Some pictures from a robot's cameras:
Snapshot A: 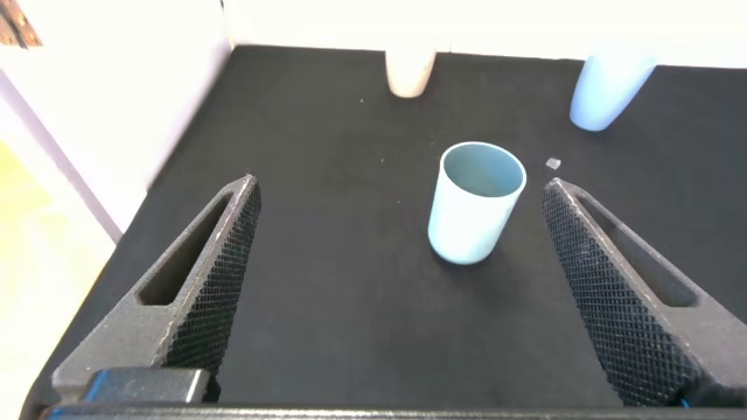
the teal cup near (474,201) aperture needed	0.066 m
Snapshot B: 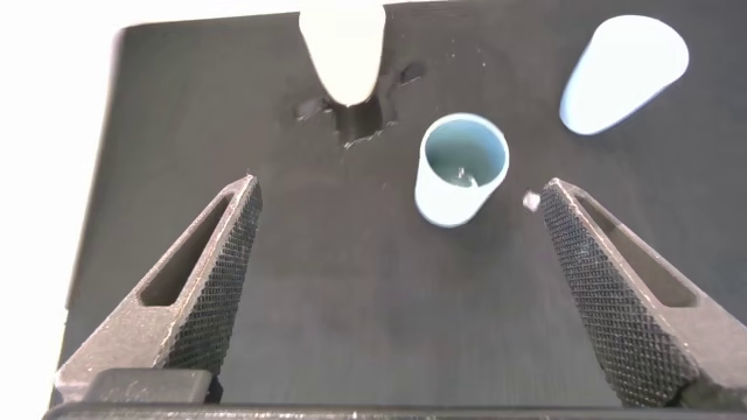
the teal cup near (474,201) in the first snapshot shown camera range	0.294 m
